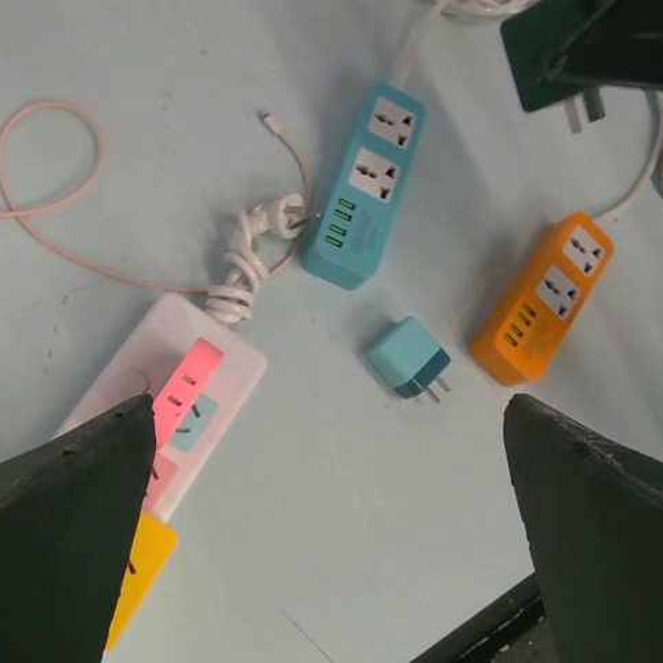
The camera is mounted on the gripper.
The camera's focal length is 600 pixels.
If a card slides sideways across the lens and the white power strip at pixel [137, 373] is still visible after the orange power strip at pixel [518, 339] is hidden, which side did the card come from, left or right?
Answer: right
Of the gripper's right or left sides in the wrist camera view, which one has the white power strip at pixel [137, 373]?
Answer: left
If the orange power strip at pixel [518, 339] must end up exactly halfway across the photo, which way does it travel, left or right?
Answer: left
